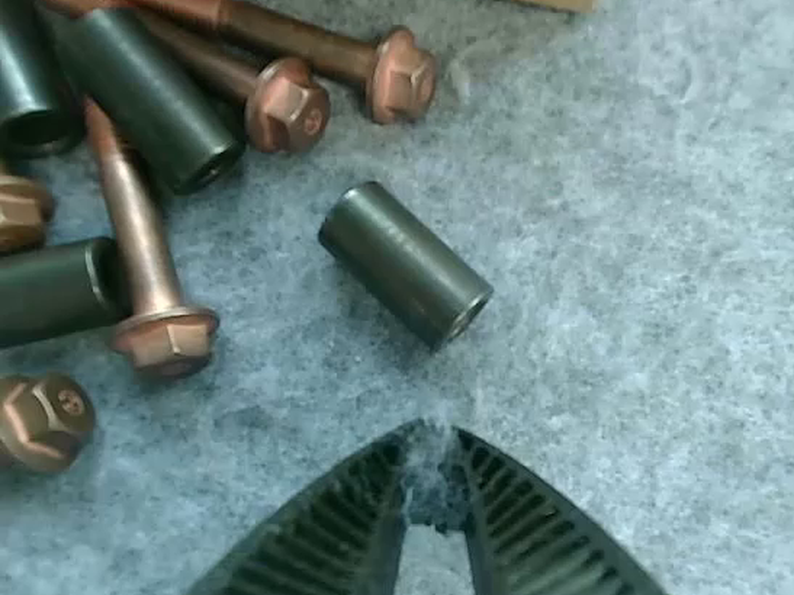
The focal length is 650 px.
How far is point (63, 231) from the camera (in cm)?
14.1
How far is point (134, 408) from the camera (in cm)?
13.6
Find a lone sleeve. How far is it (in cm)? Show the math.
Pixel: (402, 266)
Endpoints: (336, 201), (468, 324)
Size in the image = sqrt((468 - 336)**2 + (324 - 201)**2) = 180 px
True size ~ 3.5 cm
Depth = focal length * true size / size in the image = 650 * 3.5 / 180 = 12.6 cm
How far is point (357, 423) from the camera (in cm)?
13.7
